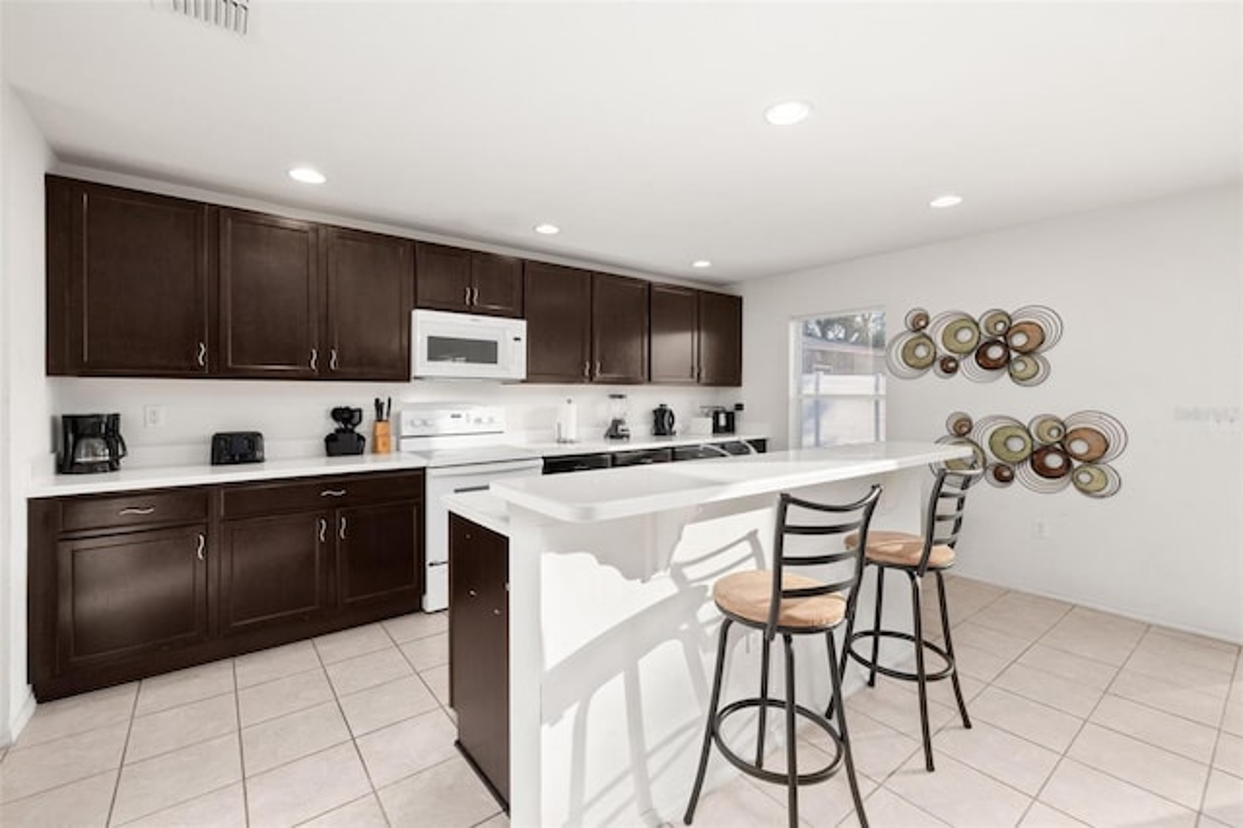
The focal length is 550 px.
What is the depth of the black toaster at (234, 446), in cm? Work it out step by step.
Opposite edges: (210, 449), (264, 447)
True size ≈ 30.0 cm
Apparent size = √((264 - 210)² + (449 - 447)²) = 54 px
Distance from the camera = focal length × true size / apparent size = 550 × 30.0 / 54 = 305.6 cm
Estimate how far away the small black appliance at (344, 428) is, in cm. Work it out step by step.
Opposite edges: (344, 405), (344, 456)
True size ≈ 31.8 cm
Apparent size = 456 - 405 = 51 px
Distance from the camera = focal length × true size / apparent size = 550 × 31.8 / 51 = 342.9 cm
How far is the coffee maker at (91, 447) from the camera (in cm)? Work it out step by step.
Opposite edges: (55, 447), (126, 447)
True size ≈ 33.9 cm
Apparent size = 126 - 55 = 71 px
Distance from the camera = focal length × true size / apparent size = 550 × 33.9 / 71 = 262.6 cm
